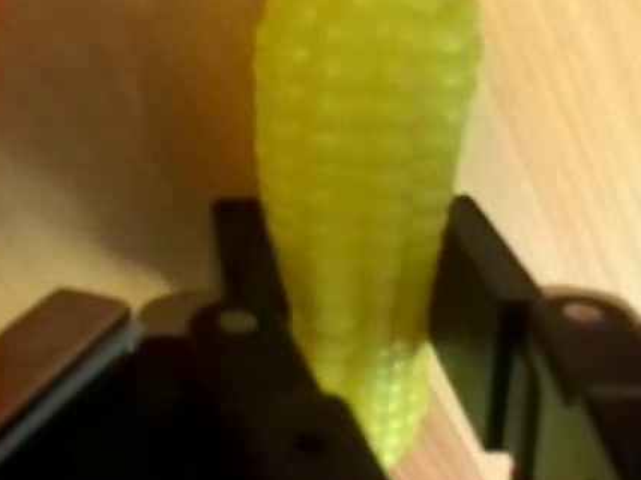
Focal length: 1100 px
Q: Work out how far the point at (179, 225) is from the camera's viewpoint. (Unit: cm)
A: Roughly 17.6 centimeters from the viewpoint.
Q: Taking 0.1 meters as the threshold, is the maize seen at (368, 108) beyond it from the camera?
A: yep
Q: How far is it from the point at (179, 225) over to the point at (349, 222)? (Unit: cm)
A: Roughly 3.8 centimeters in a straight line.
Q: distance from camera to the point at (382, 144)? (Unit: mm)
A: 143 millimeters from the camera.
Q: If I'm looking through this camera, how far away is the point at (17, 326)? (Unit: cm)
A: I'd estimate 11.9 centimeters.
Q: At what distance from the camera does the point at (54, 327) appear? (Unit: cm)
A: I'd estimate 11.8 centimeters.
